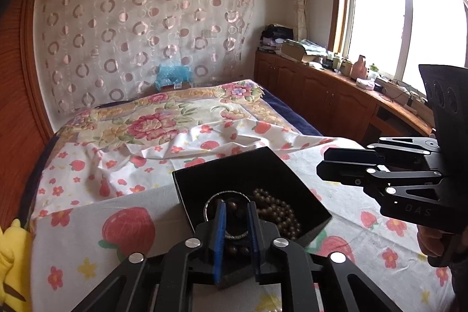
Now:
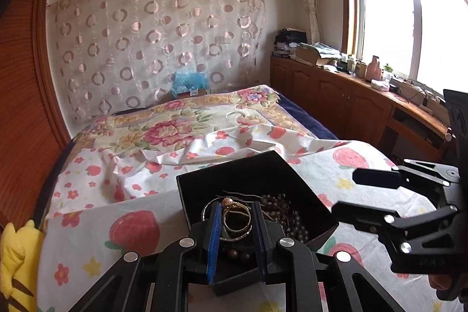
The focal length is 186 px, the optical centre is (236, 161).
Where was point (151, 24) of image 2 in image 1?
[138, 16]
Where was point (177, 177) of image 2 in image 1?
[173, 173]
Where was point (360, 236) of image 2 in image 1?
[349, 230]
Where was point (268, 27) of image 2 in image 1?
[255, 22]
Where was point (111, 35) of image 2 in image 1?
[97, 26]
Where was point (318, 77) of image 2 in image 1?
[303, 74]
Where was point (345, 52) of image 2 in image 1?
[331, 49]
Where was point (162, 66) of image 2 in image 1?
[147, 58]
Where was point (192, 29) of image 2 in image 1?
[179, 22]
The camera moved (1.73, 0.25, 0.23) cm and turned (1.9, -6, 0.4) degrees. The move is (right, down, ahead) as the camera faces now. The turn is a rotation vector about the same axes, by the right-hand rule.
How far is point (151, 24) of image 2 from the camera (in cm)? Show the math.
Match in image 1: (138, 16)
Lens distortion: too large to triangulate
Depth ~ 128.1 cm
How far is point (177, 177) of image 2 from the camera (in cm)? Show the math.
Match in image 1: (173, 173)
Lens distortion: small
Corrected for the turn = (173, 173) rotated by (-1.9, 6, -0.4) degrees = (194, 179)
Disparity in x = 194 - 177 = 17 px
Pixels from centre = 194 - 236 = -42 px
Depth = (focal length * move right - pixels from centre * move ahead) / disparity = (186 * 1.73 - (-42) * 0.23) / 17 = (321.78 - (-9.66)) / 17 = 331.44 / 17 = 19.5 cm
